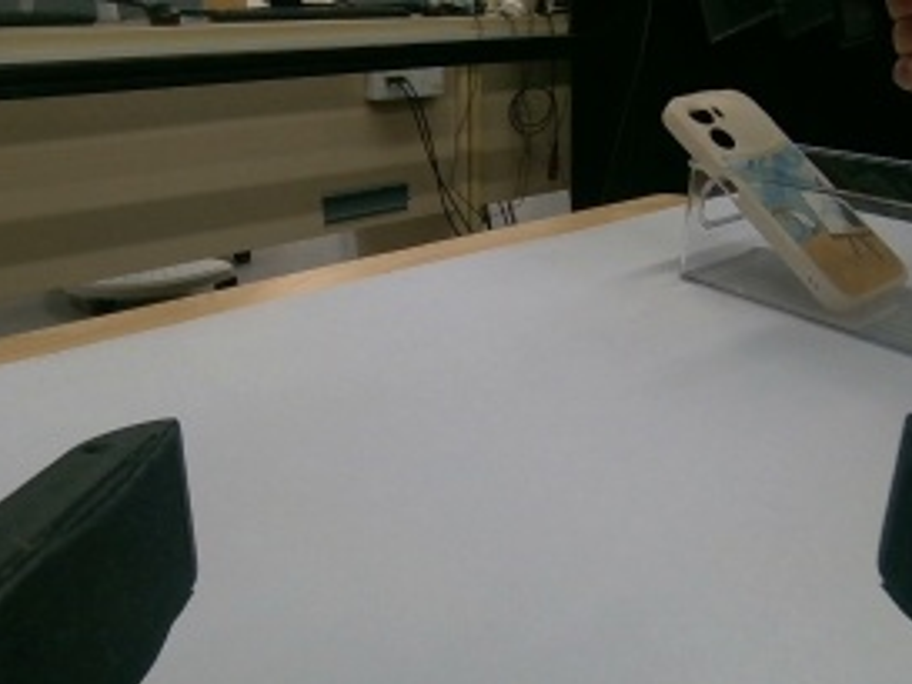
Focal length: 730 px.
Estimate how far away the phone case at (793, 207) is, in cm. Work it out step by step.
Physical size ≈ 17.0 cm
Endpoints: (689, 95), (877, 299)
Apparent size = √((877 − 689)² + (299 − 95)²) = 277 px
Distance = focal length × physical size ÷ apparent size = 730 × 17.0 ÷ 277 = 44.8 cm
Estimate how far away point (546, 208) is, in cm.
189.1
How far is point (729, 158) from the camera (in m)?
0.426
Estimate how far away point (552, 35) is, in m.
1.397
